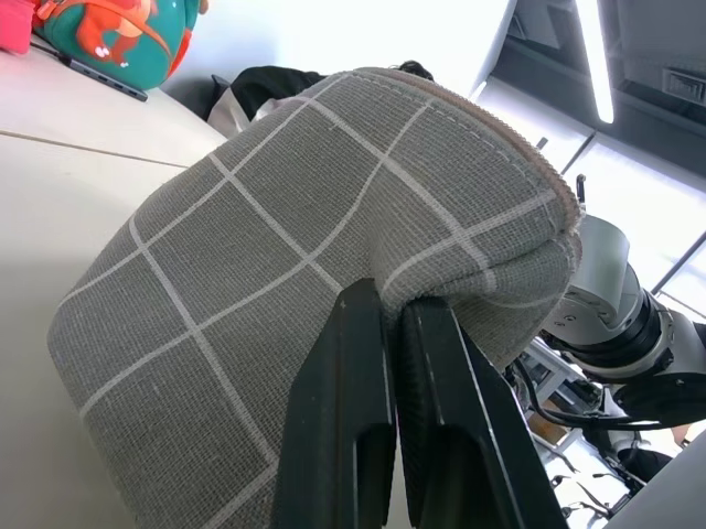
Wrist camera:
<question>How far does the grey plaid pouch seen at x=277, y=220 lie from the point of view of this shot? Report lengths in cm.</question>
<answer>Approximately 12.7 cm.</answer>
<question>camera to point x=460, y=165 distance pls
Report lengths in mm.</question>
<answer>95 mm, roughly.</answer>
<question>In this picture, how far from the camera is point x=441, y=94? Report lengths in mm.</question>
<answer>The camera is 109 mm from point x=441, y=94.</answer>
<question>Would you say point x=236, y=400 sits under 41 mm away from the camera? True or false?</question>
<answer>False.</answer>
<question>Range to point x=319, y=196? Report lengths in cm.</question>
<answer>Estimated at 12.3 cm.</answer>
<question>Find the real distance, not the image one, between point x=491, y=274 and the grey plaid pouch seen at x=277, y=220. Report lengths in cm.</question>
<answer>Straight line: 6.6 cm.</answer>
